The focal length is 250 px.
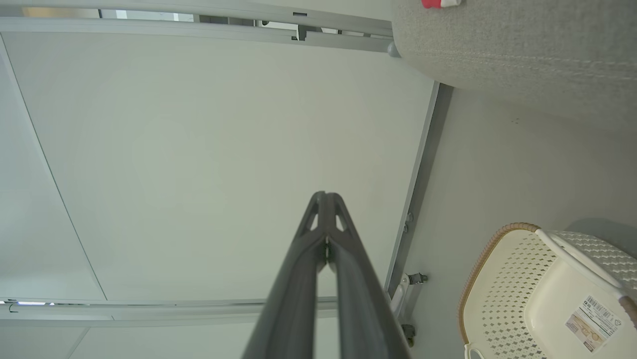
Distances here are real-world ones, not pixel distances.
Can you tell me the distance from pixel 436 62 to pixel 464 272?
613mm

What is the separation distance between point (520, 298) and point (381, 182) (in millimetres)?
470

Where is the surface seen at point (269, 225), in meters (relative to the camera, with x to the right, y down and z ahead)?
(-0.177, 0.164, 0.877)

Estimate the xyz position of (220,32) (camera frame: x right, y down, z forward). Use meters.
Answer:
(-0.252, -0.380, 0.614)

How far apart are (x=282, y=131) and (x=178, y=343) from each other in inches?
31.82

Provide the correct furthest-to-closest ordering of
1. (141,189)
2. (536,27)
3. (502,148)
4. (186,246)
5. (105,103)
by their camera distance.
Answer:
(186,246), (141,189), (105,103), (502,148), (536,27)

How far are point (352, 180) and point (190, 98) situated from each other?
54.6 cm

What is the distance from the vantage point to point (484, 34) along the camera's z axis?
0.644 feet

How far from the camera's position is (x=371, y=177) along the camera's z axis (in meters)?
0.82

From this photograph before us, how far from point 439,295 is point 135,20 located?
1177 millimetres

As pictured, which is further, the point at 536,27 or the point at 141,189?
the point at 141,189

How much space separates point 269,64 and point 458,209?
67.5 cm

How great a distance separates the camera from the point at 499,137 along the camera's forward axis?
0.57 meters

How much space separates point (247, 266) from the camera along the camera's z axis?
951mm

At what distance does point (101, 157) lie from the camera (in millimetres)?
724

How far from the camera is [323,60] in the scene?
0.66 meters

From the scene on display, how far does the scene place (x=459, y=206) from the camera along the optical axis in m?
0.71

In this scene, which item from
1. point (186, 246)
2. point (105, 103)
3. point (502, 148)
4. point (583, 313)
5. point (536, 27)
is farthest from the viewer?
point (186, 246)

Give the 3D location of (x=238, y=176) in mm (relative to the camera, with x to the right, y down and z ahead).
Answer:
(-258, -10, 786)

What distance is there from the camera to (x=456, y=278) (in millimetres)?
712

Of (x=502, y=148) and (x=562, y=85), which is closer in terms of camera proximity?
(x=562, y=85)

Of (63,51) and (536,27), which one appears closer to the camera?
(536,27)

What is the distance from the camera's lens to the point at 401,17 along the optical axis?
342 mm
